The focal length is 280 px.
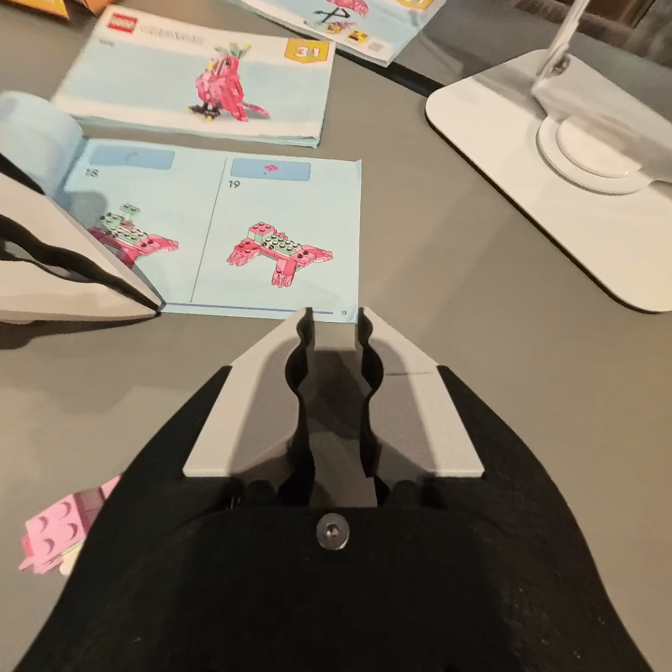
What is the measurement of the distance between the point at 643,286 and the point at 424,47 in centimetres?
26.6

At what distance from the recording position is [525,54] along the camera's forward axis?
0.250 meters

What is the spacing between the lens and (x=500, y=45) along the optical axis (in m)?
0.259

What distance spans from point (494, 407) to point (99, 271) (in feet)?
0.686

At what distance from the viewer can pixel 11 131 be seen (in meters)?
0.166

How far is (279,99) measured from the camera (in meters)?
0.219

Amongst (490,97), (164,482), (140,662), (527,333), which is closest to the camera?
(140,662)

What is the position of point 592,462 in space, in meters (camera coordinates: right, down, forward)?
(0.128, 0.063, 0.141)

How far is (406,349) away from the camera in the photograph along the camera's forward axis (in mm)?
102

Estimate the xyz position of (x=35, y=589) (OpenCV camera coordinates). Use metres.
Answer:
(-0.124, 0.104, 0.116)

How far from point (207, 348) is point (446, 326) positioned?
13.5 cm

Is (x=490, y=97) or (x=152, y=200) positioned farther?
(x=490, y=97)

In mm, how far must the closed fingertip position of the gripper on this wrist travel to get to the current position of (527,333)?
112

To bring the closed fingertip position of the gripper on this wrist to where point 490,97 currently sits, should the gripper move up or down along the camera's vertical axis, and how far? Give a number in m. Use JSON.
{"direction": "up", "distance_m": 0.180}

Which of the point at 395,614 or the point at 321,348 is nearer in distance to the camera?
the point at 395,614

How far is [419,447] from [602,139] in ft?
0.907

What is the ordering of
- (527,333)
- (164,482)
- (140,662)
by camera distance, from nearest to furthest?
(140,662) → (164,482) → (527,333)

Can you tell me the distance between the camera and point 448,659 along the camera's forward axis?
3.8 cm

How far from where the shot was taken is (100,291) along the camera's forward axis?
0.434 feet

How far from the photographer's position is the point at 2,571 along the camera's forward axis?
117 mm

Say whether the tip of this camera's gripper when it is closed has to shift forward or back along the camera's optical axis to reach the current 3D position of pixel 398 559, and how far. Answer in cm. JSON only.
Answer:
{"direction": "back", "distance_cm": 10.7}

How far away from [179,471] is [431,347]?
0.434 ft

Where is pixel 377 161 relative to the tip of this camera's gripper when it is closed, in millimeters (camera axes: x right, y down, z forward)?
(31, -113, 51)

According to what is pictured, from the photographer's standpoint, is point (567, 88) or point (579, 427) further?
point (567, 88)

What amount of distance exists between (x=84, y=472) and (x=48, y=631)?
0.380 feet

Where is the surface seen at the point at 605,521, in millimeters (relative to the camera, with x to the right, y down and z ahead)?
(127, 87, 132)

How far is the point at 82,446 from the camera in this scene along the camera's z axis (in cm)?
13.4
